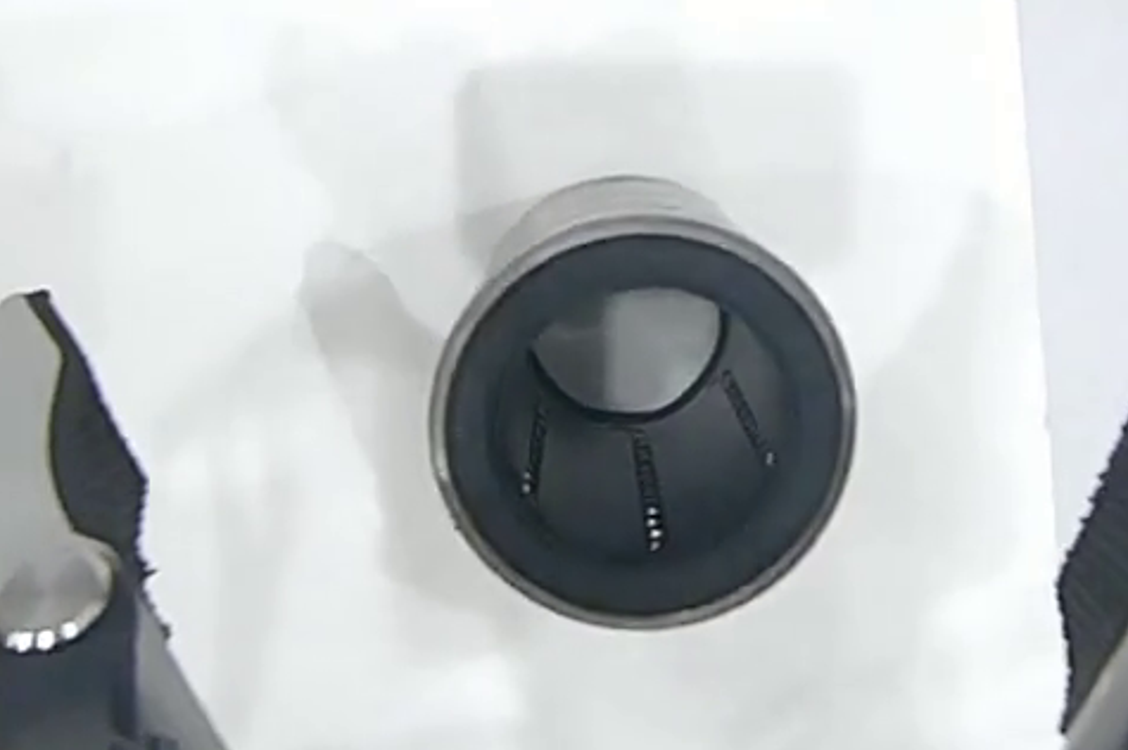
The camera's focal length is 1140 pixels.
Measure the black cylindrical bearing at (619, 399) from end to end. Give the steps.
Physical span ~ 4.9 cm
Endpoints: (472, 301), (817, 531)
Apparent span = sqrt((817 - 472)**2 + (531 - 301)**2) = 415 px
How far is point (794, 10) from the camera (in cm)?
19.4
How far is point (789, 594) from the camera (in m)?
0.208
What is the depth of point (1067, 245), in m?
0.788
